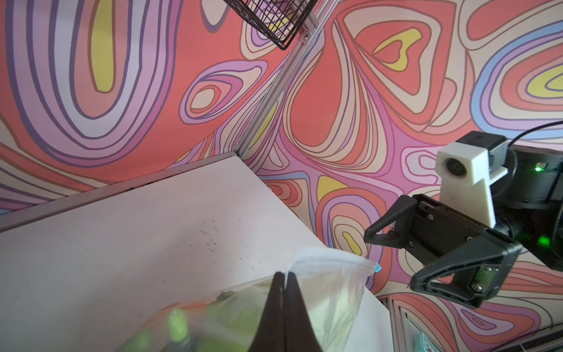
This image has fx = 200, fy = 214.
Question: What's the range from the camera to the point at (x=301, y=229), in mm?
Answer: approximately 647 millimetres

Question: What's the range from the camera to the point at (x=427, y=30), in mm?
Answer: approximately 484 millimetres

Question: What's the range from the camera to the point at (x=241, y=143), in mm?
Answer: approximately 751 millimetres

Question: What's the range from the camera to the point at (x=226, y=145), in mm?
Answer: approximately 688 millimetres

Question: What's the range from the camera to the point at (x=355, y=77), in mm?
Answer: approximately 569 millimetres

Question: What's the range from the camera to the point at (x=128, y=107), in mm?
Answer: approximately 330 millimetres

